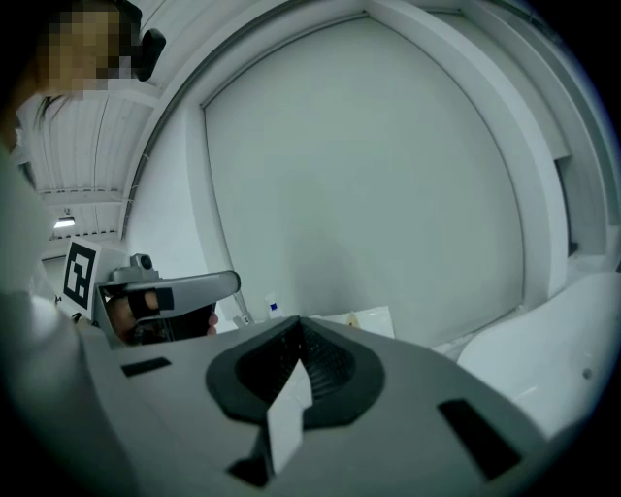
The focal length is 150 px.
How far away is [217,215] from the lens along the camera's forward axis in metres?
0.794

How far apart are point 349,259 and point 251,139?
79.6 centimetres

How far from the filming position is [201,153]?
751 millimetres

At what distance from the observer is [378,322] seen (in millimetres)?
364

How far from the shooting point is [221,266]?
0.739 m

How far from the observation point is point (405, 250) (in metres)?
0.491

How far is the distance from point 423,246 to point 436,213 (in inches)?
5.22

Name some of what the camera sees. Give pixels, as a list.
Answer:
- cup (354, 318)

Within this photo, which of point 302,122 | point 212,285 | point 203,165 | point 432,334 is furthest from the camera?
point 203,165

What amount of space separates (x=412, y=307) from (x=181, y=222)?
4.089ft

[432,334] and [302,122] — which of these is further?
[302,122]

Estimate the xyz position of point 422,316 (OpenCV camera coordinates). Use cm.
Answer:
(46.6, 28.8, 48.2)

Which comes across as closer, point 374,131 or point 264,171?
point 374,131

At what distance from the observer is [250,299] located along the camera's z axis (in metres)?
0.762

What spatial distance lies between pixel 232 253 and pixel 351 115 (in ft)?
2.962

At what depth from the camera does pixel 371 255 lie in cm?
53.6

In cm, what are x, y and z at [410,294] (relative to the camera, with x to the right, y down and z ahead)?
(39.8, 18.7, 49.4)

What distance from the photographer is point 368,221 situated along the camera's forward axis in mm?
527
